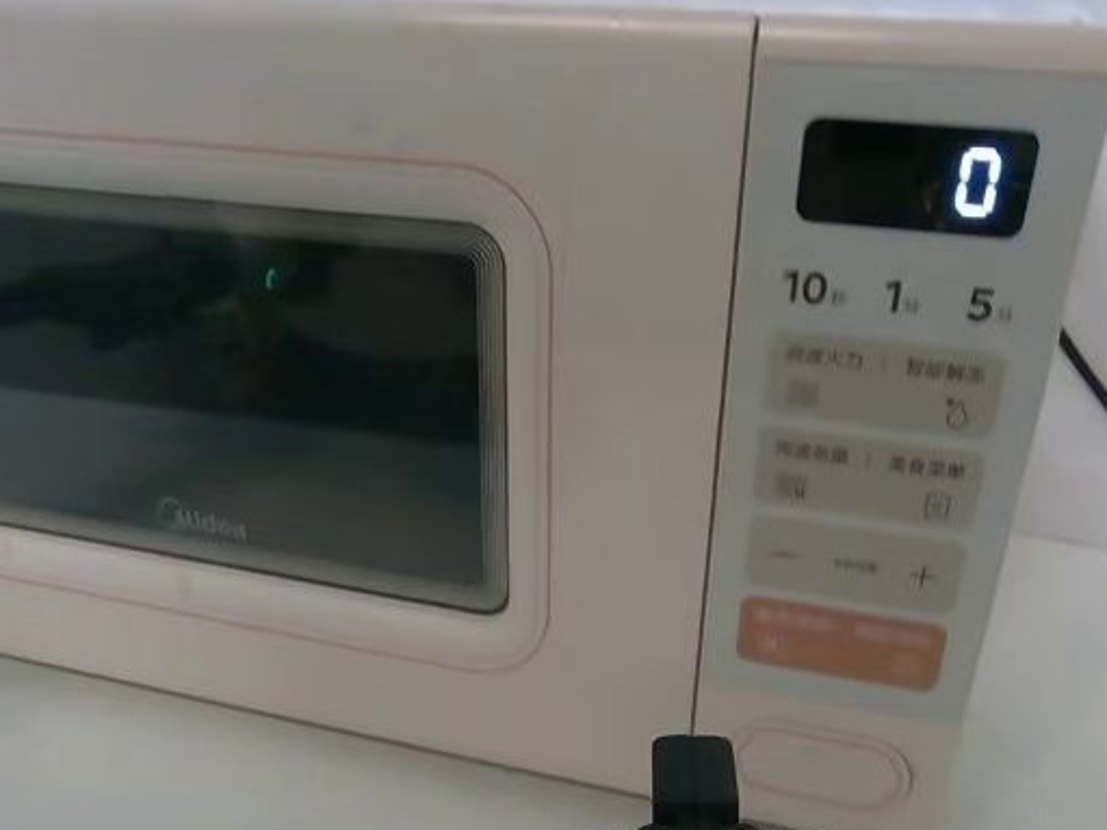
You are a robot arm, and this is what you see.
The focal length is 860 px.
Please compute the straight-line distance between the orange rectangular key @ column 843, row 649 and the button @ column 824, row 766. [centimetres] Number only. 4
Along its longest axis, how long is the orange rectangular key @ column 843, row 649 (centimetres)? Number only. 6
